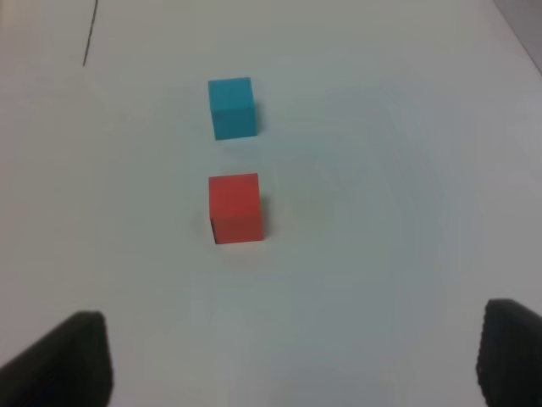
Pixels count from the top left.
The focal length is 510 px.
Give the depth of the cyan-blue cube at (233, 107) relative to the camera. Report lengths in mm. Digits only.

459

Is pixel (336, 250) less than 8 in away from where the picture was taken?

no

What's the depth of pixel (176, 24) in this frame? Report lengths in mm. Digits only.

618

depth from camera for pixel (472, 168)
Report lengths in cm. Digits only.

45.3

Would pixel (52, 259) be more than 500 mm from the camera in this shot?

no

